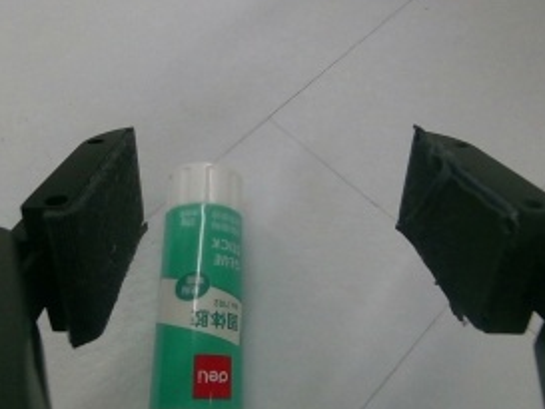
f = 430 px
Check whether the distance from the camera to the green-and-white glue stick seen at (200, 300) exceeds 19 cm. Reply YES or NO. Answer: NO.
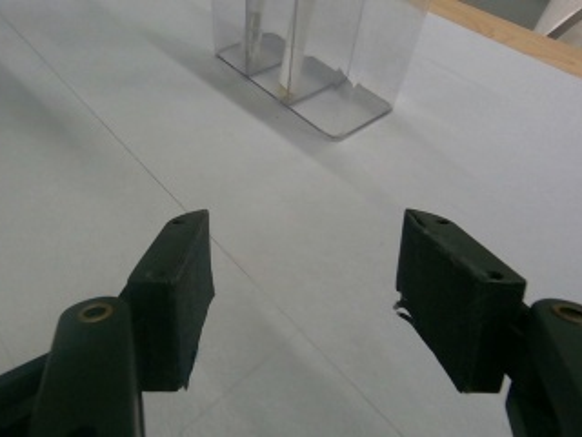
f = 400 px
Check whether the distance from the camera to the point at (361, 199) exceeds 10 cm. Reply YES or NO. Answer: YES.
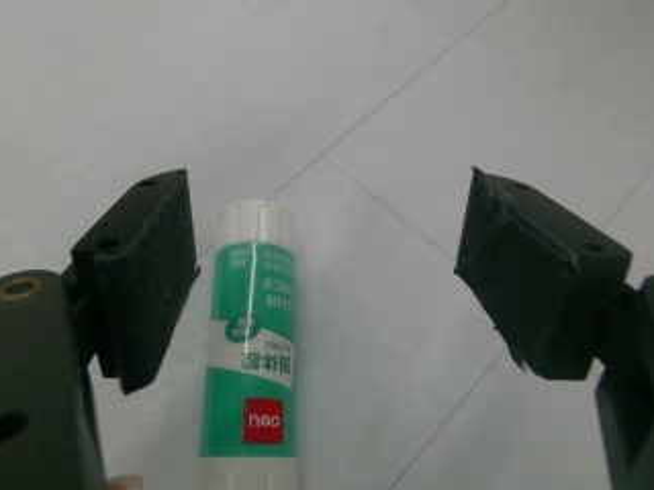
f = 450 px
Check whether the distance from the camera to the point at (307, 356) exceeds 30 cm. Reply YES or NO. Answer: NO.
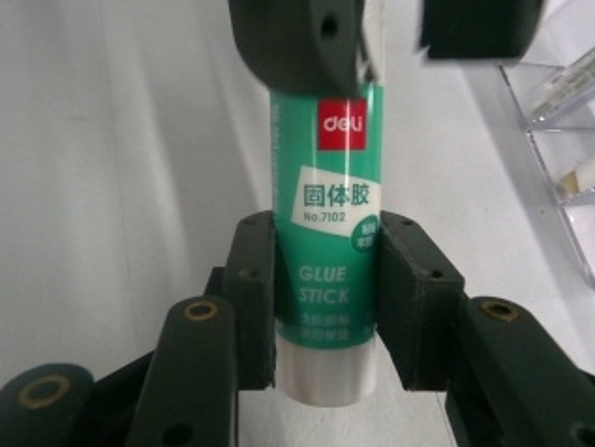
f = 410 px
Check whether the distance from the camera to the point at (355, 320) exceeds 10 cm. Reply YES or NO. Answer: NO.
